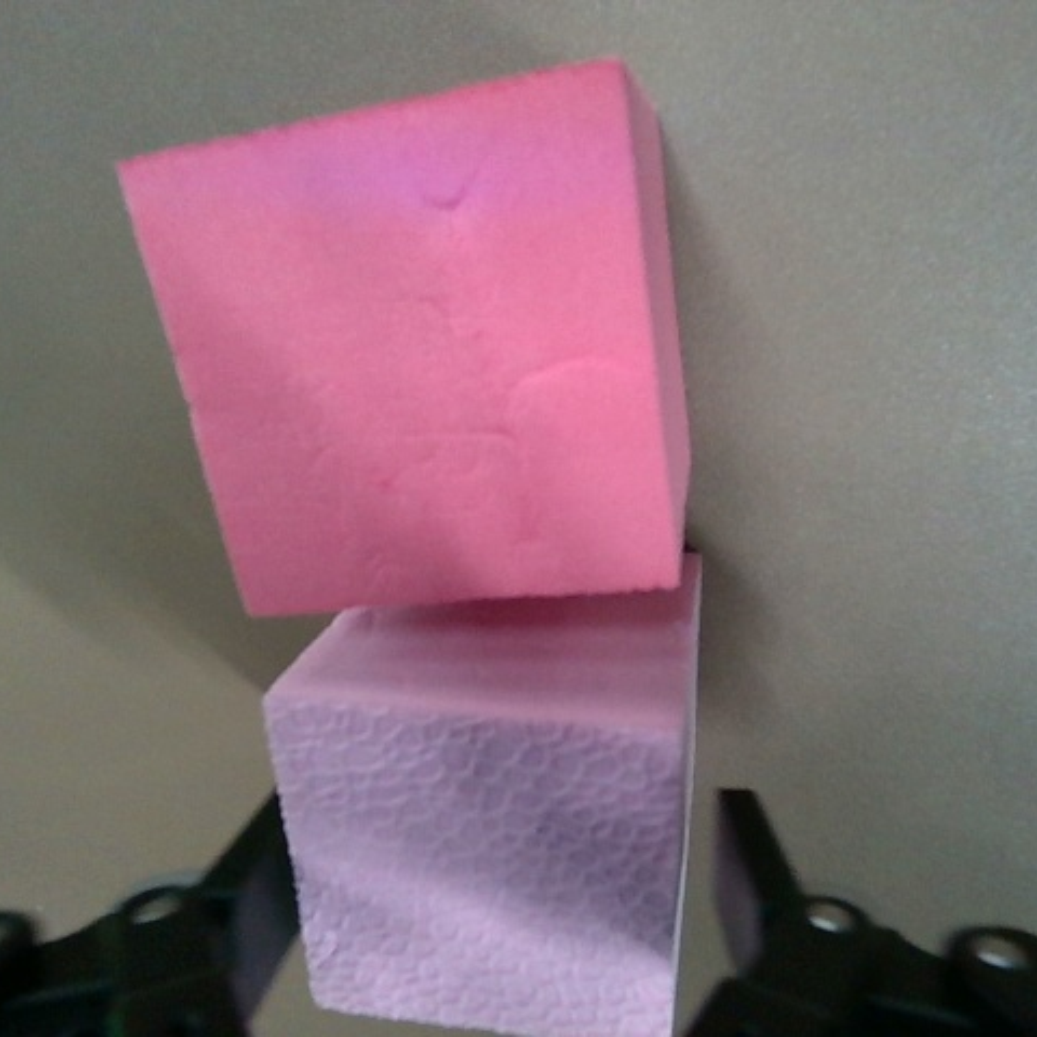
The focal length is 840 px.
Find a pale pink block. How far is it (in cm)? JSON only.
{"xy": [489, 845], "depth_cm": 11.6}
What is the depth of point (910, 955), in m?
0.110
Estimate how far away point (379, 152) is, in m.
0.088
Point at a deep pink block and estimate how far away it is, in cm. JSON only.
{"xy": [415, 348], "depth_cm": 9.5}
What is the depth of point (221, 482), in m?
0.106
